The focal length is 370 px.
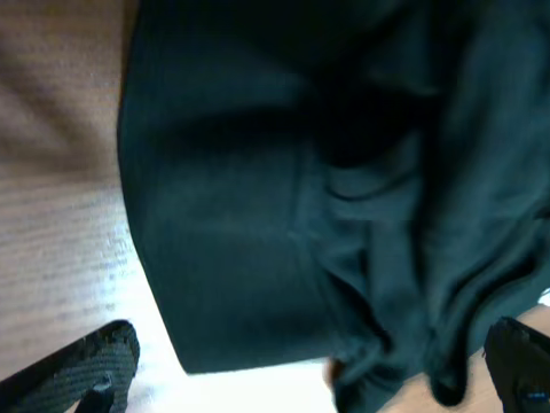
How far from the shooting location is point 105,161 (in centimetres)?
12.6

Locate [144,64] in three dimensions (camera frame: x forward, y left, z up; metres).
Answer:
(0.117, 0.039, 0.043)

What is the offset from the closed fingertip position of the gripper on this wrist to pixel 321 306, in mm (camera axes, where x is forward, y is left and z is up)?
(65, -11, -9)

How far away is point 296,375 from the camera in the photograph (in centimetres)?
18.9

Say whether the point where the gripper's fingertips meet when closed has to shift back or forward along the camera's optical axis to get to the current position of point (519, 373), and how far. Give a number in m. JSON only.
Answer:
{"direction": "back", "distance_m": 0.018}

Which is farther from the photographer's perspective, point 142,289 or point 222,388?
point 222,388

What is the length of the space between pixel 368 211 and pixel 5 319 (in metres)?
0.132

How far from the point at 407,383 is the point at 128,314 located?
0.141 metres

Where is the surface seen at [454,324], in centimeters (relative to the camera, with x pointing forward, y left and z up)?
(17.9, -9.1, -5.9)

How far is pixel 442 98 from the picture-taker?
0.406 ft

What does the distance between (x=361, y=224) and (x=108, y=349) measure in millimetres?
94

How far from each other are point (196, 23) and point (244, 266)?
8.6 centimetres

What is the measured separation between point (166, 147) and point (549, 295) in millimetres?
225

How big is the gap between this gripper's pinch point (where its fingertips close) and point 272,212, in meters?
0.053

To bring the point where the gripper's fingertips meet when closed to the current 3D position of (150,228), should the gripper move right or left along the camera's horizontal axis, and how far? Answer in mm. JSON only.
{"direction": "left", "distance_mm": 51}

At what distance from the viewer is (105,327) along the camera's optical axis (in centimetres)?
8.8

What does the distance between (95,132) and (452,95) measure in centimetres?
11.8

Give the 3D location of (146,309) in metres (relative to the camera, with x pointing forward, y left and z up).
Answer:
(0.150, 0.050, -0.040)

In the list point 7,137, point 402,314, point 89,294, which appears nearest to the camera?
point 7,137

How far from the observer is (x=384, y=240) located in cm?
14.8

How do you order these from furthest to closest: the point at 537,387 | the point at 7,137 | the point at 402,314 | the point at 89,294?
the point at 402,314 > the point at 89,294 > the point at 7,137 > the point at 537,387

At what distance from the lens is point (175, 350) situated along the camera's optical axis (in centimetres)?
14.8

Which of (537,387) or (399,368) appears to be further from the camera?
(399,368)

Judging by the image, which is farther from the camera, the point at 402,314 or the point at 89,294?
the point at 402,314

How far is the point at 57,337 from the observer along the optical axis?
0.472ft

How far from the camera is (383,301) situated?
0.531 feet

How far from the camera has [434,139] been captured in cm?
12.7
